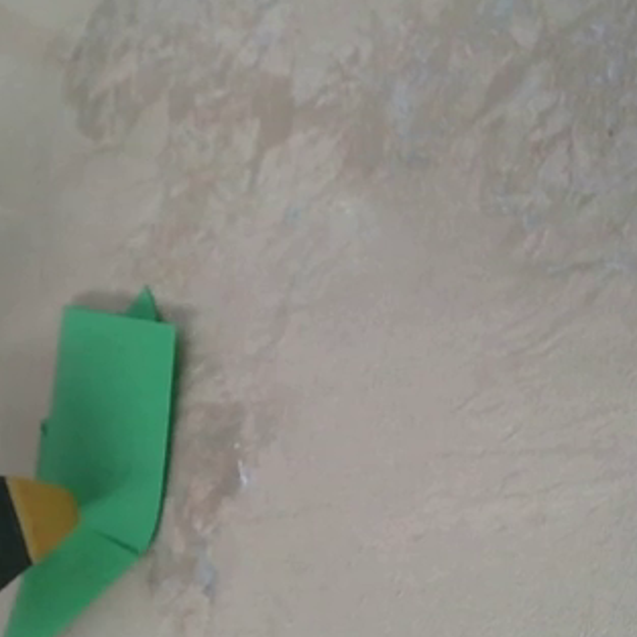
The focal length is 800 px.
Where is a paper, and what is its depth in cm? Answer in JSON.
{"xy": [117, 442], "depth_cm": 35.3}
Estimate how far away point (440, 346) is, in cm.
25.0
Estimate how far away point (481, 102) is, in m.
0.246
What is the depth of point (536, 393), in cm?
22.6
